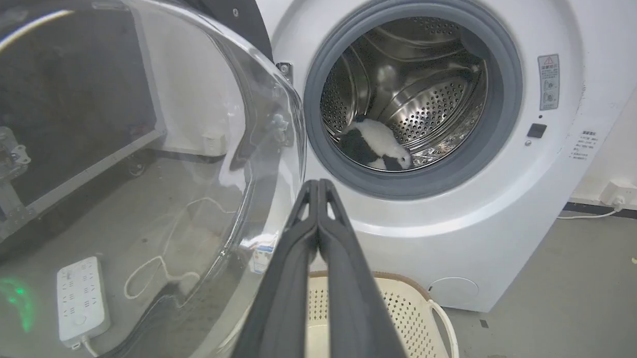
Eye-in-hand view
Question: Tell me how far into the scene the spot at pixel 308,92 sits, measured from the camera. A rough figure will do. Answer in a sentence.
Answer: That's 41 cm.

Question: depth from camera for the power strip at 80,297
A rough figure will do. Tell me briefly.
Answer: Somewhere near 59 cm.

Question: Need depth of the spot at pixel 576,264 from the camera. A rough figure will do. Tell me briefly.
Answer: About 76 cm.

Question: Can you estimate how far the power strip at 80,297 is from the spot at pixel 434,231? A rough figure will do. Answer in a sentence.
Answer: My estimate is 83 cm.

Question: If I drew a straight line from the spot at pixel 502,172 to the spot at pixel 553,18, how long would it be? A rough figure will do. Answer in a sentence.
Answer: It's about 24 cm.

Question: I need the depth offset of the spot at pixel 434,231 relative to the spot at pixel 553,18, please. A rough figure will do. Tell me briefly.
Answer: Looks like 20 cm.

